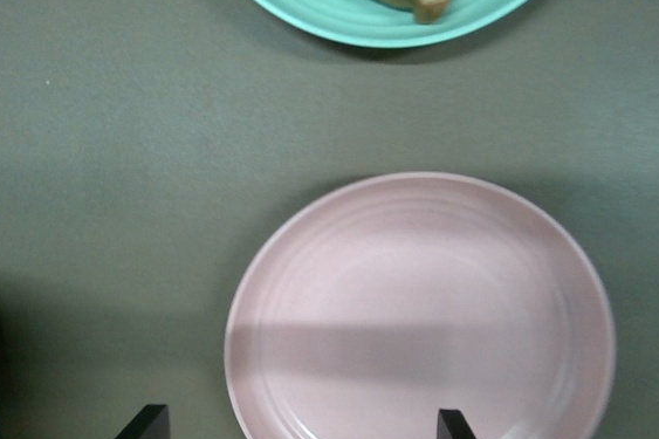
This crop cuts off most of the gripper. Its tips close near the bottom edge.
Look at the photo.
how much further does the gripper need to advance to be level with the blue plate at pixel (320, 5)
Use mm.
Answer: 66
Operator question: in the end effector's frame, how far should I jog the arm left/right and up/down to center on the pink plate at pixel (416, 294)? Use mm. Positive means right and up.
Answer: (56, 36)
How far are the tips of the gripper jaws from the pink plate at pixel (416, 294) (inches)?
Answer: 4.4
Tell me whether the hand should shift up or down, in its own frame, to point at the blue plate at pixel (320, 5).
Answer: up
